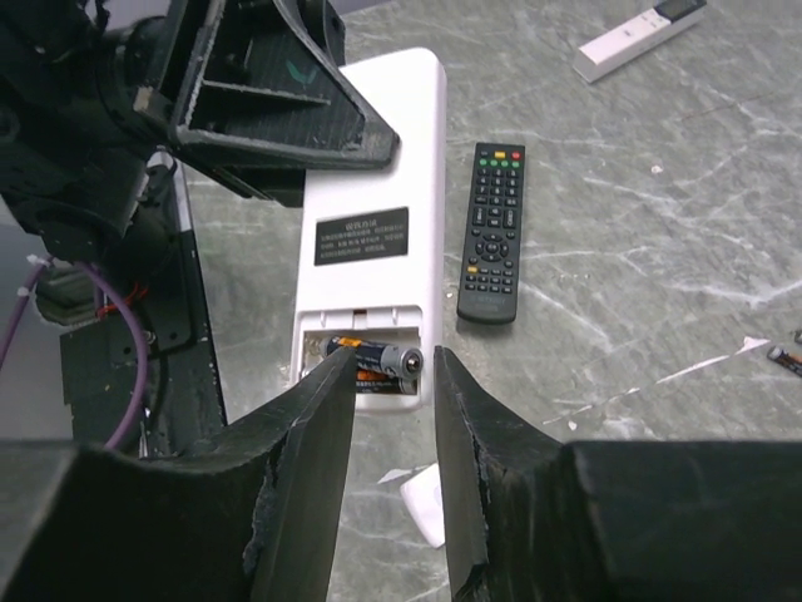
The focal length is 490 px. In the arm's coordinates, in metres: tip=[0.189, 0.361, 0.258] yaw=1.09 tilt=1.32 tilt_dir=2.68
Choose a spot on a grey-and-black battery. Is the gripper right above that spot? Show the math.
Grey-and-black battery: at (402, 363)
Going straight down, the gripper lands at: (394, 364)
Error right in the picture ≈ 0.002 m
Error up in the picture ≈ 0.000 m
Picture right, in the arm's axes = (cos(yaw), sin(yaw)) = (cos(1.09), sin(1.09)) = (0.462, 0.887)
Picture up, in the arm's axes = (-sin(yaw), cos(yaw)) = (-0.887, 0.462)
Move = error right × picture right + error up × picture up = 0.002 × (0.462, 0.887) + 0.000 × (-0.887, 0.462) = (0.001, 0.002) m
New position = tip + move = (0.189, 0.361) + (0.001, 0.002) = (0.190, 0.363) m
Length of the move = √(0.001² + 0.002²) = 0.002 m
Lined up (within 0.02 m)? 0.002 < 0.02, so yes
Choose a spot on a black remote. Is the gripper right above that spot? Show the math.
Black remote: at (489, 279)
Going straight down, the gripper lands at: (394, 364)
Error right in the picture ≈ 0.051 m
Error up in the picture ≈ 0.140 m
Picture right, in the arm's axes = (cos(yaw), sin(yaw)) = (cos(1.09), sin(1.09)) = (0.462, 0.887)
Picture up, in the arm's axes = (-sin(yaw), cos(yaw)) = (-0.887, 0.462)
Move = error right × picture right + error up × picture up = 0.051 × (0.462, 0.887) + 0.140 × (-0.887, 0.462) = (-0.101, 0.110) m
New position = tip + move = (0.189, 0.361) + (-0.101, 0.110) = (0.088, 0.471) m
Length of the move = √((-0.101)² + 0.110²) = 0.149 m
Lined up (within 0.02 m)? 0.149 ≥ 0.02, so no
